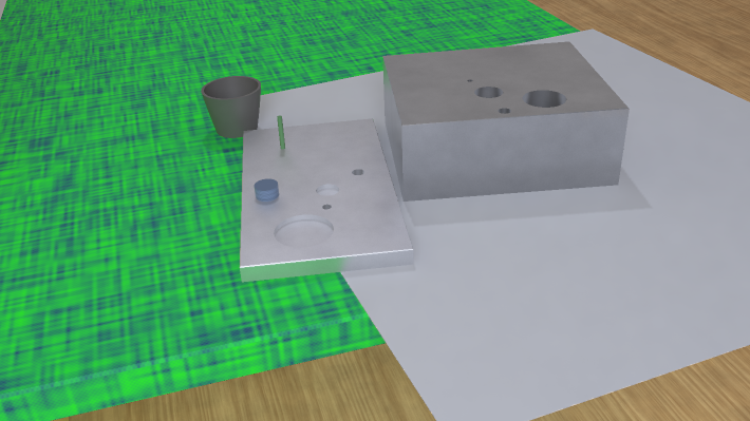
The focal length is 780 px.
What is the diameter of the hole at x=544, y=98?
about 33 mm
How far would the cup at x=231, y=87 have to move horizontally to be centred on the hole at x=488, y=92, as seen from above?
about 242 mm
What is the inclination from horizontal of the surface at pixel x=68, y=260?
about 0 deg
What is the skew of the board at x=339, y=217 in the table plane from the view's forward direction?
about 6 deg
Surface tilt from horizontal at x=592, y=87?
about 0 deg
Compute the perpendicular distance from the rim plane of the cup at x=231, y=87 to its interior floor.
about 37 mm
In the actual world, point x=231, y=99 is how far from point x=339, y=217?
about 191 mm
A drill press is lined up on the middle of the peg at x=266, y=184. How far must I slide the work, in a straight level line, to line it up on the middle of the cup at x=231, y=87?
about 158 mm
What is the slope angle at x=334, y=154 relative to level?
about 0 deg
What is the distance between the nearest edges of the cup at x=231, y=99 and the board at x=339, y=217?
about 11 mm
